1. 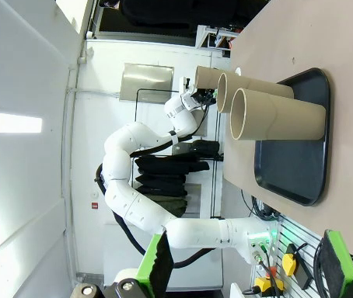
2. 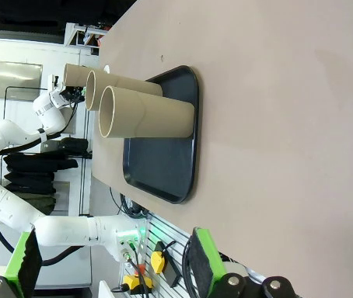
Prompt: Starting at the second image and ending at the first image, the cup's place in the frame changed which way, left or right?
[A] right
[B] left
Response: [A] right

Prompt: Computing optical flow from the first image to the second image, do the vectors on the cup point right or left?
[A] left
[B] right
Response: [A] left

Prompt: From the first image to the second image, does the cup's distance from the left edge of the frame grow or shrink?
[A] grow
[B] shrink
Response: [B] shrink

